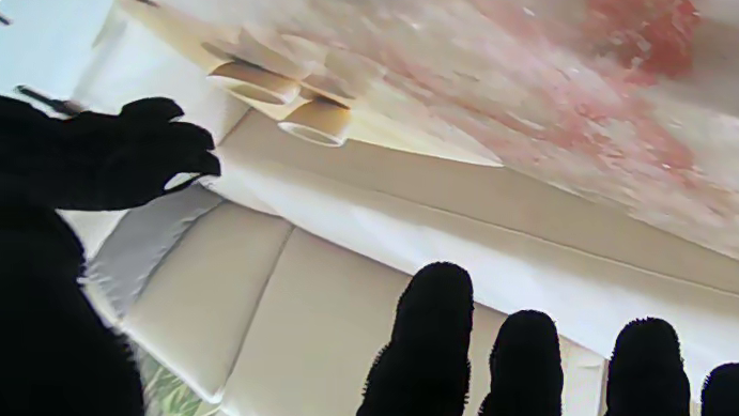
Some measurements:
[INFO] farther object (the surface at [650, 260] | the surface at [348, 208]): The surface at [348, 208].
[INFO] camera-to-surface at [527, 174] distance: 56.3 cm.
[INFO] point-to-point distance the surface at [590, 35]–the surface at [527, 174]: 31.4 cm.
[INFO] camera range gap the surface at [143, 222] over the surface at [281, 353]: 23.9 cm.
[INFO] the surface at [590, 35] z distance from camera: 25.7 cm.
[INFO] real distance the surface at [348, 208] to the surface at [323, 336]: 14.8 cm.
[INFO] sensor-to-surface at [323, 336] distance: 64.5 cm.
